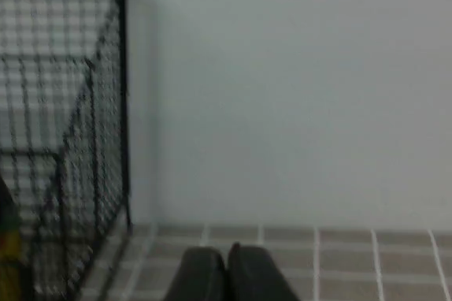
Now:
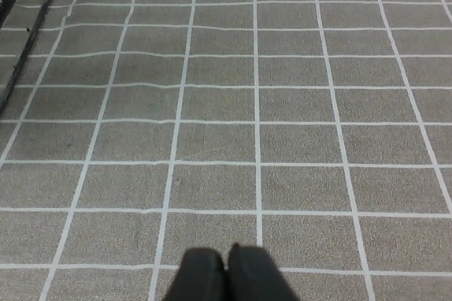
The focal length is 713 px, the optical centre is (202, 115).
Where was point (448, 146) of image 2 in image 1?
out of view
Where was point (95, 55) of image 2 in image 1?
hidden
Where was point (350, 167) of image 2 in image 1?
out of view
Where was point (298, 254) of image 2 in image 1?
out of view
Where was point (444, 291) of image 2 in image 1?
out of view
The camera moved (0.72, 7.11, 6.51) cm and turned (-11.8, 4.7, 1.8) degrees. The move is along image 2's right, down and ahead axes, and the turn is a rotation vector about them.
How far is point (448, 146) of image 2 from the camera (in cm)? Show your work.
Same point in image 1: out of view, so can't triangulate
Depth by eye ≈ 41.3 cm
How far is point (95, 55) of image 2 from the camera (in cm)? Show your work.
Same point in image 1: hidden, so can't triangulate
Depth by eye ≈ 51.2 cm
